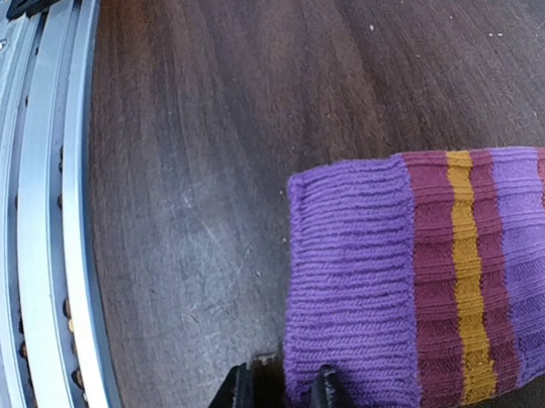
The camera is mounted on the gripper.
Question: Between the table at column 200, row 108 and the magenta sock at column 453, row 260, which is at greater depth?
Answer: the table

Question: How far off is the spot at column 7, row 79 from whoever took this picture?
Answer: approx. 157 mm

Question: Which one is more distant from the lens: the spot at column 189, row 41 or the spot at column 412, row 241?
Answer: the spot at column 189, row 41

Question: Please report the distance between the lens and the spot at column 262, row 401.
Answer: approx. 97 mm

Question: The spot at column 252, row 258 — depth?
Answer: approx. 111 mm

